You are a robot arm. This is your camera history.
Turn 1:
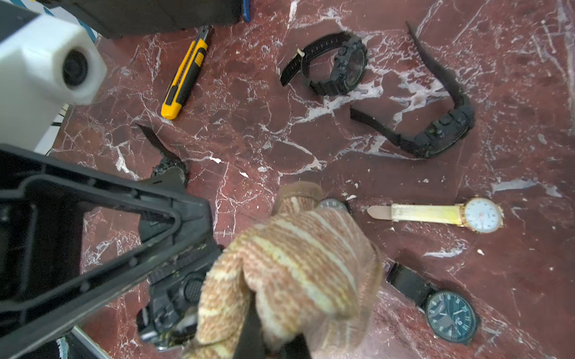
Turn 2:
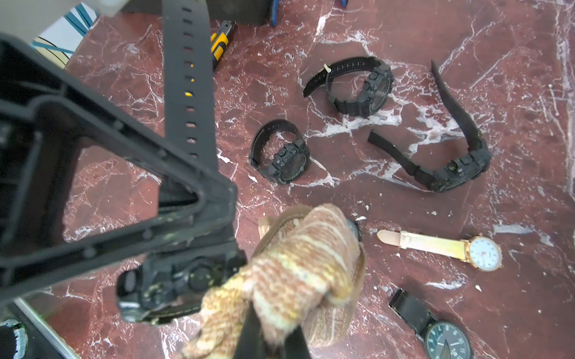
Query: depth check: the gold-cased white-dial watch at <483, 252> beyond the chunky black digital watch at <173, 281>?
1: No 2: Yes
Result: 2: Yes
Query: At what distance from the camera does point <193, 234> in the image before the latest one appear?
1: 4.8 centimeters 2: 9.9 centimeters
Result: 2: 9.9 centimeters
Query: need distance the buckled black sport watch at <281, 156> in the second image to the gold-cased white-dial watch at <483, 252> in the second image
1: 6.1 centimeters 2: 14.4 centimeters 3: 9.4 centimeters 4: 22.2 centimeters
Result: 4: 22.2 centimeters
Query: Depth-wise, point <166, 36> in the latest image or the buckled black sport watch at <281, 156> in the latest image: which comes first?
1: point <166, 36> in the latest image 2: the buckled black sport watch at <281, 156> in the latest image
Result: 1: point <166, 36> in the latest image
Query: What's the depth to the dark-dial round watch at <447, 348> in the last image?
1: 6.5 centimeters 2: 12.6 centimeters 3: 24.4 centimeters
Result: 3: 24.4 centimeters
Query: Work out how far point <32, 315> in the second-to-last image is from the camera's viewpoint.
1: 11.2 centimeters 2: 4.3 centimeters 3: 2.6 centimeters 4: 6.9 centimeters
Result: 4: 6.9 centimeters
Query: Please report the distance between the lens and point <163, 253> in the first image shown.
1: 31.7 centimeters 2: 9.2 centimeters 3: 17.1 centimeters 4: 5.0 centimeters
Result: 2: 9.2 centimeters
